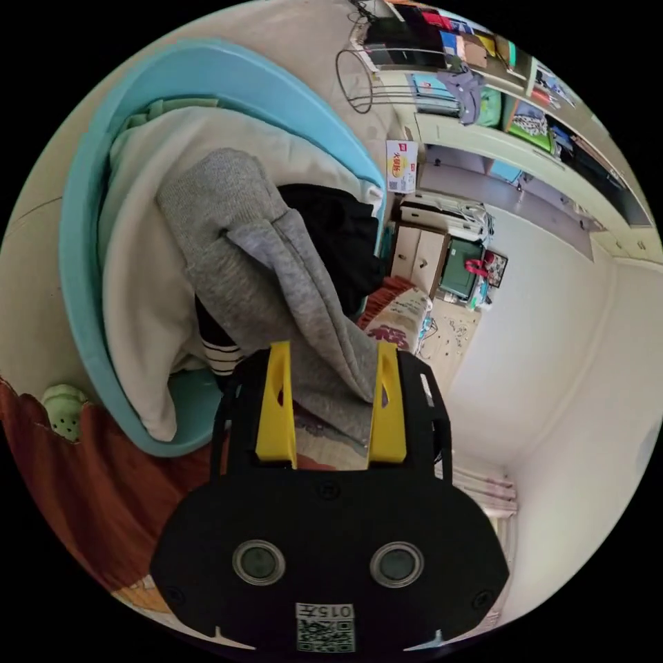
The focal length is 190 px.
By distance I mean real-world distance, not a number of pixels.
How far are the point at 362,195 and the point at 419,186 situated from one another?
1.77 metres

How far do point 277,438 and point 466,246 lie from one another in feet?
6.24

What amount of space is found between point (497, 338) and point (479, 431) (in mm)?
1335

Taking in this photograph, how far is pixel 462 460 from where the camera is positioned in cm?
210.7

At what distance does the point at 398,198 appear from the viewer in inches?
51.64

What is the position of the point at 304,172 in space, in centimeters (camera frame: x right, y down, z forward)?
(-4.3, -23.7, 21.7)

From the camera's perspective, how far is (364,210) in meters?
0.34

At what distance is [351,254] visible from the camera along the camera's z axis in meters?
0.30

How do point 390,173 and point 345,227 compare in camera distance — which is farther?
point 390,173

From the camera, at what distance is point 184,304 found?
15.5cm

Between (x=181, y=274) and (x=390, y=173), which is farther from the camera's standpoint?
(x=390, y=173)

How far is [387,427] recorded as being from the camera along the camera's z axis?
6.9 cm

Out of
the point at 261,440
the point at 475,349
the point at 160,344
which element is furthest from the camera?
the point at 475,349

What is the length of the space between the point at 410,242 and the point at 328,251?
1.39 meters

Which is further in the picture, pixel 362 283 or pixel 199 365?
pixel 362 283

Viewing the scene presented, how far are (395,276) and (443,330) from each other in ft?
2.96

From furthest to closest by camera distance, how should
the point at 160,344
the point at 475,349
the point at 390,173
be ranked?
the point at 475,349
the point at 390,173
the point at 160,344

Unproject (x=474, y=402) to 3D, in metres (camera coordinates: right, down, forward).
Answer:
(1.775, 0.834, 1.991)

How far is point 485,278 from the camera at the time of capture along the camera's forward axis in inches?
55.18

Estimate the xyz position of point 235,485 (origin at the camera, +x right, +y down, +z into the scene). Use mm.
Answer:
(-30, 45, 44)

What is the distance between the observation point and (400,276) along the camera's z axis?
4.641ft

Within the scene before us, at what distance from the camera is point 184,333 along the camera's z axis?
0.16 m

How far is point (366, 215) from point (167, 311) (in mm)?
374
